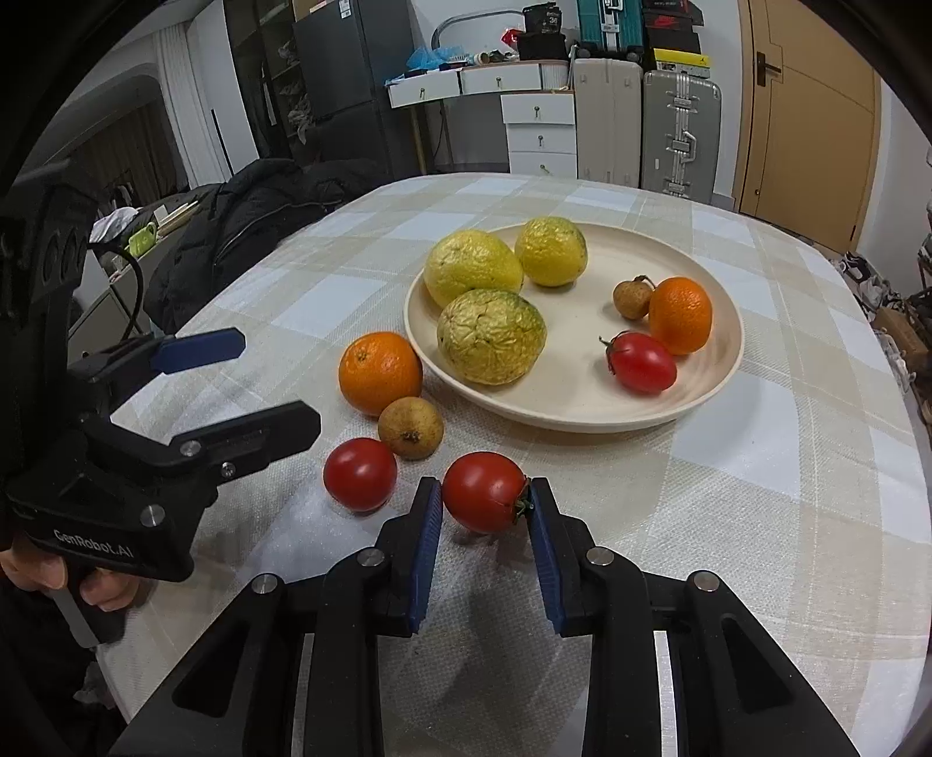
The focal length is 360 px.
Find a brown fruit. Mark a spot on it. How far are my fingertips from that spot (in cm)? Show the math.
Where the fingertips would meet: pixel (485, 501), depth ~ 12.9 cm
Brown fruit: pixel (411, 428), depth ~ 14.9 cm
Forward = object depth - fingertip depth = 14.9 - 12.9 = 2.0 cm
Right of the fingertips ~ -3.1 cm
Down from the fingertips ~ -2.5 cm
Total distance = sqrt(forward**2 + right**2 + down**2) = sqrt(2.0**2 + (-3.1)**2 + (-2.5)**2) = 4.5 cm
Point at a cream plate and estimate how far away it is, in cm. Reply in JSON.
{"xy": [717, 385], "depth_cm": 13.9}
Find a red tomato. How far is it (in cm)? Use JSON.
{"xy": [360, 475], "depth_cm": 13.3}
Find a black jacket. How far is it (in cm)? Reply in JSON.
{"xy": [251, 216], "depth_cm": 57.1}
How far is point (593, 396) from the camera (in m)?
0.175
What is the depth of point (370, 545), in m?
0.141
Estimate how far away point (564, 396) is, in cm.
17.7
